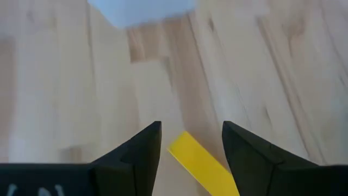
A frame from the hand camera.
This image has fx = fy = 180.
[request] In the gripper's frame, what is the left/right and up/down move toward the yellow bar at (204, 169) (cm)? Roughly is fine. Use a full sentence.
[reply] To aim the arm at the yellow bar at (204, 169), jog it 1 centimetre to the right and 6 centimetres down.
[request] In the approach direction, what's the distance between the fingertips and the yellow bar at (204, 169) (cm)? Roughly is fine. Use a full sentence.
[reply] Measured along the approach axis, the fingertips are short of the yellow bar at (204, 169) by 3 centimetres.
